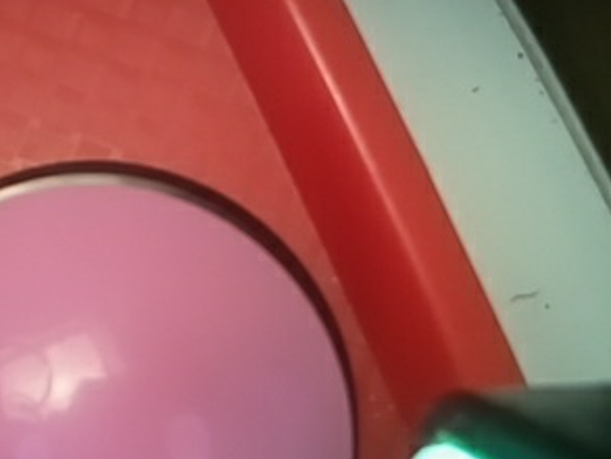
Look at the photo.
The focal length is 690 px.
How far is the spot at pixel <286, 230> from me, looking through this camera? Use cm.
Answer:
13.1 centimetres
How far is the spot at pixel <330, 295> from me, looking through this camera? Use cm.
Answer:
13.1 centimetres
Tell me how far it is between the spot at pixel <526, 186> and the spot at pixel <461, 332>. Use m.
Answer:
0.044 metres
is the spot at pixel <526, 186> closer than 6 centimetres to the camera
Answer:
No
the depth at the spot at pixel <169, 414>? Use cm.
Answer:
8.6 centimetres
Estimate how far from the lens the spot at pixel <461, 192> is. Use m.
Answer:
0.144 metres
